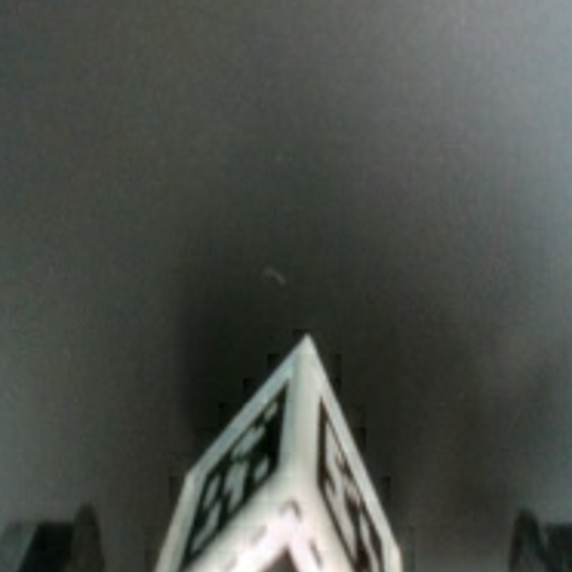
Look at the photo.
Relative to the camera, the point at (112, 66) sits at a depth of 8.6 cm.
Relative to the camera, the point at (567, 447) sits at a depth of 9.0 cm.
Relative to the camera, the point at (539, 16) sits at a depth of 8.0 cm.
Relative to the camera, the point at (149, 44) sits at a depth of 8.5 cm.
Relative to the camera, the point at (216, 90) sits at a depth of 8.6 cm.
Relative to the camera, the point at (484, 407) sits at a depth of 9.0 cm.
